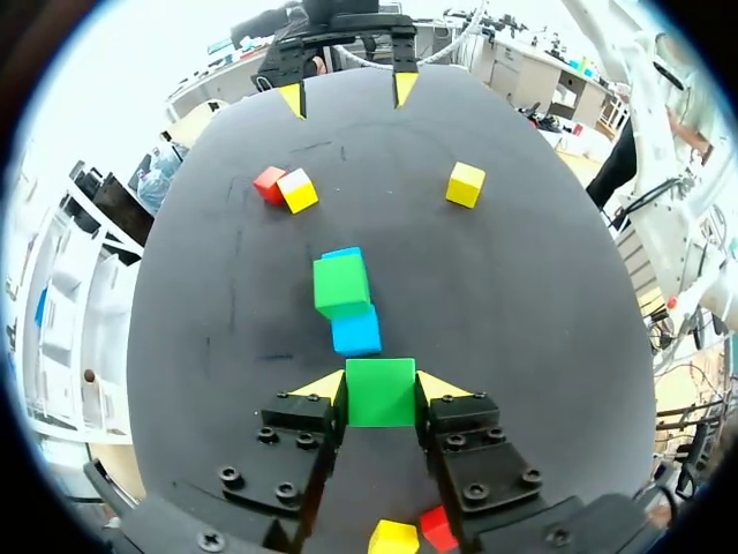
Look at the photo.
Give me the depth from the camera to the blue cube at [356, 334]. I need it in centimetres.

The blue cube at [356, 334] sits about 15.9 cm away.

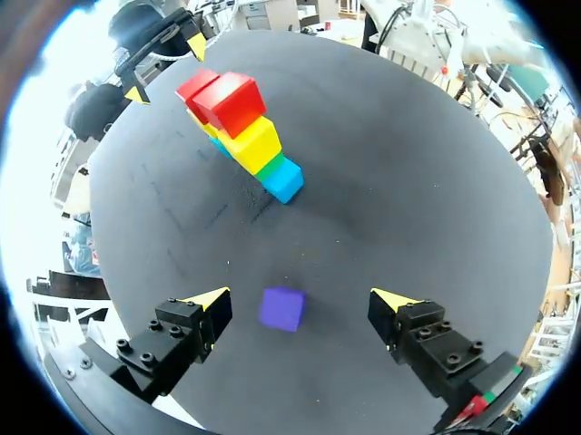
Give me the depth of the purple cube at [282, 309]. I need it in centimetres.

The purple cube at [282, 309] sits about 13.9 cm away.

